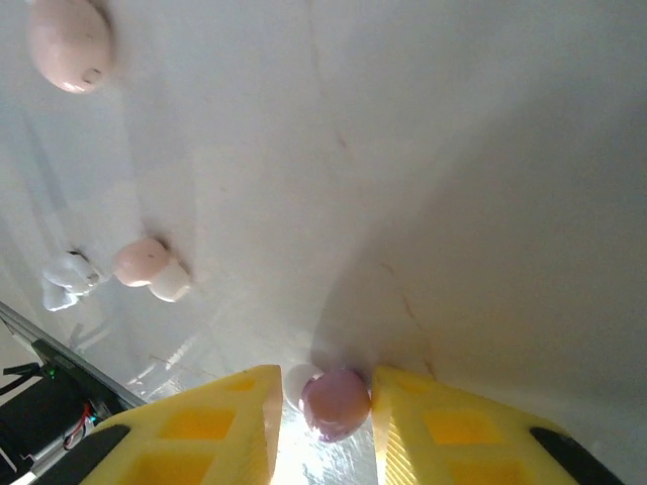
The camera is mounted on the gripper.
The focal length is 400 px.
1. Along the viewing direction, how far away is the purple earbud located at <337, 402> (m)? Round it. Reply in plain English.
The range from the camera to the purple earbud located at <337, 402> is 0.09 m.
2. Compute the depth of the pink earbud located at <143, 261> in camera coordinates. In m, please. Round it. Reply in plain English.
By my estimate, the pink earbud located at <143, 261> is 0.12 m from the camera.
3. width check, the purple earbud located at <337, 402> vs 0.027 m: is it wider
no
4. If you measured straight from the purple earbud located at <337, 402> to the pink earbud located at <143, 261> with a ruler, what would you get (m)? Round it. Reply in plain English.
A straight line from the purple earbud located at <337, 402> to the pink earbud located at <143, 261> would be 0.07 m long.
